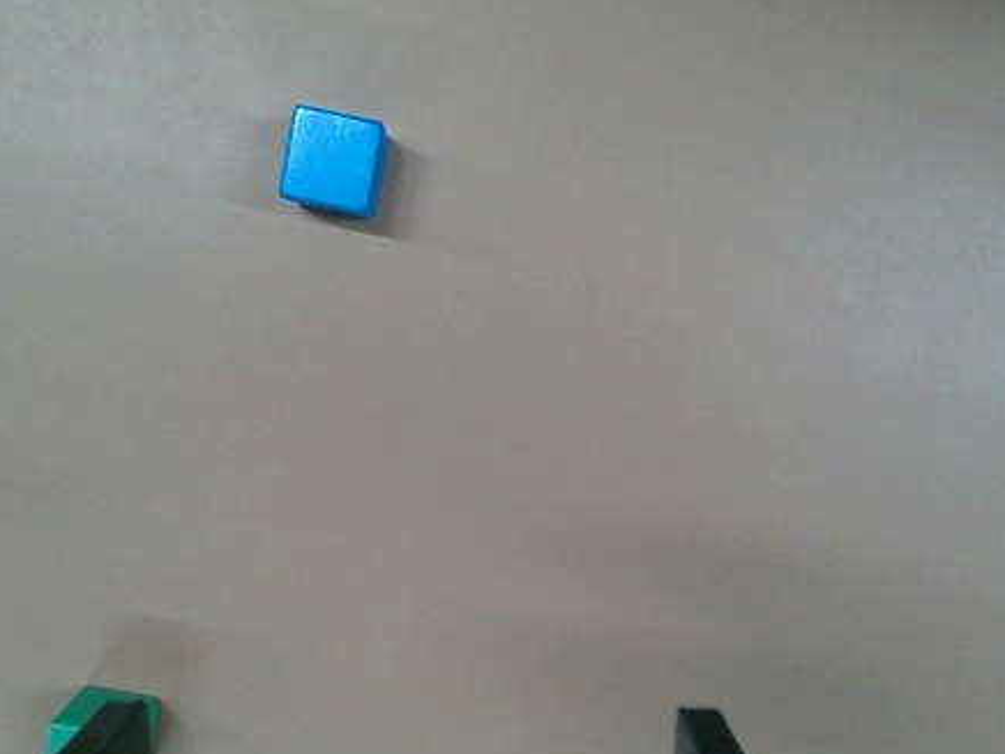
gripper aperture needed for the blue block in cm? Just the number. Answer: 5.7
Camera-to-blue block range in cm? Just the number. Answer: 48.7
